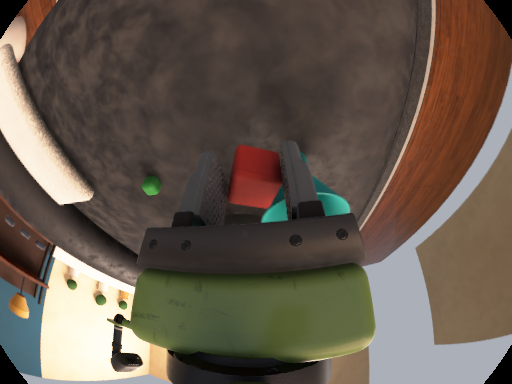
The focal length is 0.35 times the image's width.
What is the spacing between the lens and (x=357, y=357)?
6.712 feet

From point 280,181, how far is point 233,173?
0.031m

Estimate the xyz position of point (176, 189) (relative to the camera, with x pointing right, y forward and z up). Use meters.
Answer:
(-0.164, 0.345, 0.005)

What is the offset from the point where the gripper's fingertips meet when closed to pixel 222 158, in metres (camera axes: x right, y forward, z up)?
(-0.051, 0.156, 0.036)

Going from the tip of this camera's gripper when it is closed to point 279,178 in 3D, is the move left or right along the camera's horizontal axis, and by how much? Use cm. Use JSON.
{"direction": "right", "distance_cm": 1.9}

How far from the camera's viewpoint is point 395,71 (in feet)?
0.503

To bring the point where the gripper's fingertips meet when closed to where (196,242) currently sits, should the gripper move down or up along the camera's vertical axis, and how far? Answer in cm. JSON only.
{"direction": "down", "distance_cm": 3.9}

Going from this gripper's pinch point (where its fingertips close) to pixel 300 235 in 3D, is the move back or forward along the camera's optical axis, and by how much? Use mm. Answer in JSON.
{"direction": "back", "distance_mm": 67}

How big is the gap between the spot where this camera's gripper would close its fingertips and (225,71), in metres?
0.138

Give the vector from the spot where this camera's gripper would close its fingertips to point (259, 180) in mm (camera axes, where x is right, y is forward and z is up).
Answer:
(6, -15, -12)

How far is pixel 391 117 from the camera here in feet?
0.704

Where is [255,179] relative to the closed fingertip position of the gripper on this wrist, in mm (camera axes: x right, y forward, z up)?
(3, -16, -11)

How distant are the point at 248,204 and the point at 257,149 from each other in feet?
0.137

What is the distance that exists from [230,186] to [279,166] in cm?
3.7

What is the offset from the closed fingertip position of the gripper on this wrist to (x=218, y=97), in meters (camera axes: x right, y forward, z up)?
(-0.045, 0.076, 0.102)

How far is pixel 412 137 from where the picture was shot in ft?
3.454

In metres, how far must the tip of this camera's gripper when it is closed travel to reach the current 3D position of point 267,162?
0.013

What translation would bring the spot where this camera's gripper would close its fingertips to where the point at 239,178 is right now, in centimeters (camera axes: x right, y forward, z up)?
(-0.7, -1.7, -1.1)

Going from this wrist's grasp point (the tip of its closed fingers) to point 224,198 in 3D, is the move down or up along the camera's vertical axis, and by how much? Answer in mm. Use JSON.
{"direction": "down", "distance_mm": 24}

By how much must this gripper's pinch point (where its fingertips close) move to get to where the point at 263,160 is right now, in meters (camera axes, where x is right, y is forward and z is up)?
(0.009, -0.006, 0.003)
